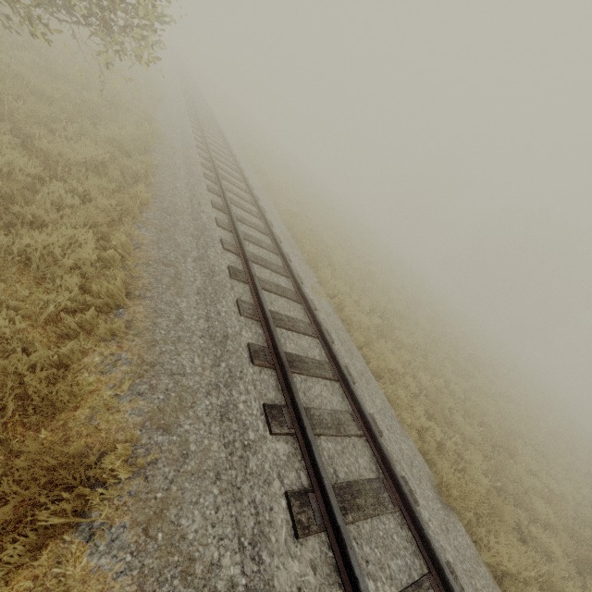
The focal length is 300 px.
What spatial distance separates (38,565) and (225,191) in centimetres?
873

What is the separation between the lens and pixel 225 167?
1247 centimetres

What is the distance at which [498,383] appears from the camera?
55.1ft

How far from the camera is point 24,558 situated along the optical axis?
7.18 feet

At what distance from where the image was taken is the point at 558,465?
39.4 ft

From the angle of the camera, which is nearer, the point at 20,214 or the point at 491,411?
the point at 20,214

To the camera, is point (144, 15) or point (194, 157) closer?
point (144, 15)

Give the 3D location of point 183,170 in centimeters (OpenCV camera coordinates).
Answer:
(-357, -398, 940)

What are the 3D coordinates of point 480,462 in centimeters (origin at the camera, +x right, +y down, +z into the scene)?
(458, 412, 734)

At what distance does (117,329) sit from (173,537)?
2488 mm

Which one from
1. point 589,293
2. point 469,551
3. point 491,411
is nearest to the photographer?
point 469,551

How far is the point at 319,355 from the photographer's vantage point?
5.97 meters

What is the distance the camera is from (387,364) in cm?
799

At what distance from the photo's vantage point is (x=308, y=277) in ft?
30.9

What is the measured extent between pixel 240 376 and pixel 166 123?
41.4 feet

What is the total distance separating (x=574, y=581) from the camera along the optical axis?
6.64m

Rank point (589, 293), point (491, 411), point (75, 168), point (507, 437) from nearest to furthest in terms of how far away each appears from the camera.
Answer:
1. point (75, 168)
2. point (507, 437)
3. point (491, 411)
4. point (589, 293)

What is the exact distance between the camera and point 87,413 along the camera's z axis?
310 centimetres

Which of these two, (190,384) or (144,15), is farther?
(144,15)

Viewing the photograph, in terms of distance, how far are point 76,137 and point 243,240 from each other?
15.3 feet
